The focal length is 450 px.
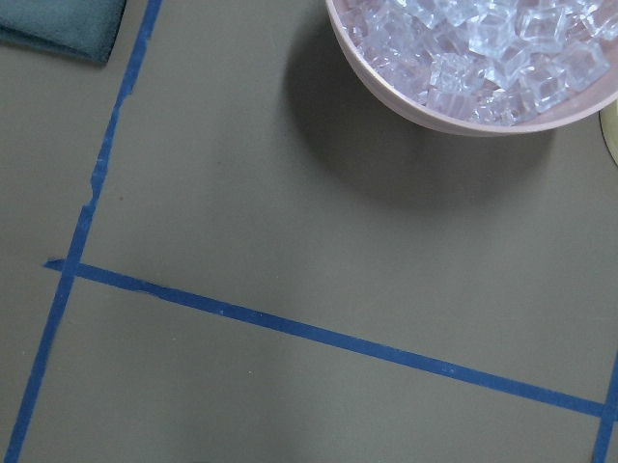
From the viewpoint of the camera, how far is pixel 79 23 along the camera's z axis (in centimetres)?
31.5

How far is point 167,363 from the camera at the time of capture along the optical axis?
12.47 inches

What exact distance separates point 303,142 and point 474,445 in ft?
0.82

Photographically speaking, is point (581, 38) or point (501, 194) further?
point (501, 194)

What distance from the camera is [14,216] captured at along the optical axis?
1.051 ft

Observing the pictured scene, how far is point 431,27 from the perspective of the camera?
0.28 m

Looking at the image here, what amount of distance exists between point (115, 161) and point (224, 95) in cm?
9.3

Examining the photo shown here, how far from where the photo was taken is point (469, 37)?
279 mm

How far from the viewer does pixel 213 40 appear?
331mm

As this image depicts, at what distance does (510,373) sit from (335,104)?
9.20 inches

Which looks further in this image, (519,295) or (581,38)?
(519,295)

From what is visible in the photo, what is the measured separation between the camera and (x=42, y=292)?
318mm

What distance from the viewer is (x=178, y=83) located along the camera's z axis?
329 mm

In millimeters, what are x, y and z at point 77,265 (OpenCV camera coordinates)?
(-166, 26, 319)

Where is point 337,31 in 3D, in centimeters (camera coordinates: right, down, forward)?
(1.5, -11.0, 24.8)

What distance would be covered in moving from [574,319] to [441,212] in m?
0.12

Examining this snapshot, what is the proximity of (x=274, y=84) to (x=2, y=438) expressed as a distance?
318mm

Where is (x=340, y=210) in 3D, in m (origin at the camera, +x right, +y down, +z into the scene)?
(0.022, -0.014, 0.326)

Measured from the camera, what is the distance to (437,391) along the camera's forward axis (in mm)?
320

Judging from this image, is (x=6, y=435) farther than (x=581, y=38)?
Yes

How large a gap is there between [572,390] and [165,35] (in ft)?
1.30
